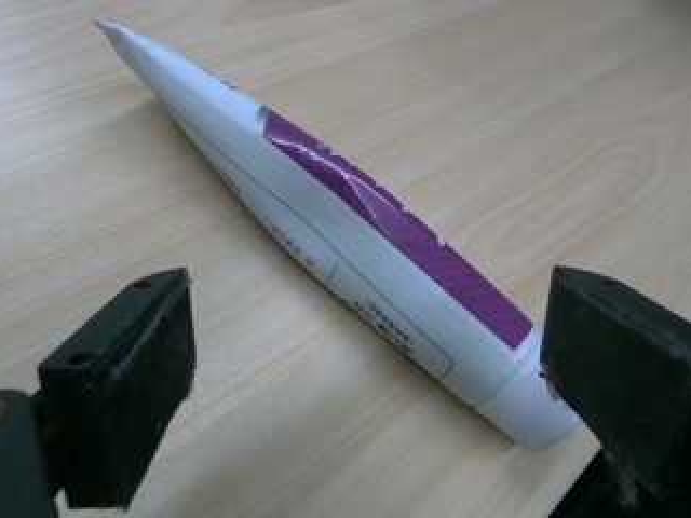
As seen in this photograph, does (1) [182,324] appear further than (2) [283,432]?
No

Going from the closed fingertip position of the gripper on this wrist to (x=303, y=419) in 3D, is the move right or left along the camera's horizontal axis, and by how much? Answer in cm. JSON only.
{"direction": "left", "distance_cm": 1.8}

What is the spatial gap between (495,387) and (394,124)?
130 mm

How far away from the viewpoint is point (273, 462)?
0.407ft

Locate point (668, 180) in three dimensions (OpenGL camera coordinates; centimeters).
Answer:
(15.3, 3.7, -22.5)

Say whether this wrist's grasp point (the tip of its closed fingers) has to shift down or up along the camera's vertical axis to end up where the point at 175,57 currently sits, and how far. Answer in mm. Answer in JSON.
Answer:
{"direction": "up", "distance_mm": 76}

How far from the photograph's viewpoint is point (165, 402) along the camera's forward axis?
0.267 ft

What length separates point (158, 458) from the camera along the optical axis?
120 millimetres

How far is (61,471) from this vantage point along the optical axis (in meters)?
0.06

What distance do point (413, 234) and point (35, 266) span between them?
0.12m

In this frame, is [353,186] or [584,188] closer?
[353,186]

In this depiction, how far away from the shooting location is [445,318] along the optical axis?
0.13 meters

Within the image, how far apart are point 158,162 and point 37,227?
47 millimetres

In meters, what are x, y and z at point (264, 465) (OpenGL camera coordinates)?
(-0.022, -0.055, -0.123)

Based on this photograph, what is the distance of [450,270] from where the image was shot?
0.432 ft

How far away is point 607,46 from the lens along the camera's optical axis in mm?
292

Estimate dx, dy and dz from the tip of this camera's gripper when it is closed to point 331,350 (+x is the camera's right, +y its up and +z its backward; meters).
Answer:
(-0.011, -0.021, -0.032)

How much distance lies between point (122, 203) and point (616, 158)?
0.22 meters

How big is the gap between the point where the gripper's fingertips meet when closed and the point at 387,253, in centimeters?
2.3

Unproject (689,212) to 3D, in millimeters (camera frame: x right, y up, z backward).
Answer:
(155, 21, -214)

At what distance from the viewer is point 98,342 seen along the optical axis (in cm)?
6.7

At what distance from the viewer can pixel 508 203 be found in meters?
0.20

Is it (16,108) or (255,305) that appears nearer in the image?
(255,305)

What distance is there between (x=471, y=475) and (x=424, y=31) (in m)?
0.23

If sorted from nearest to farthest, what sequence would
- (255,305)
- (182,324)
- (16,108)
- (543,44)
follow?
(182,324) < (255,305) < (16,108) < (543,44)

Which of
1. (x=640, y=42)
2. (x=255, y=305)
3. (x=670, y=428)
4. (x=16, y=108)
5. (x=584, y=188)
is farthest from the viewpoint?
(x=640, y=42)

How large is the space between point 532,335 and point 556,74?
0.20 meters
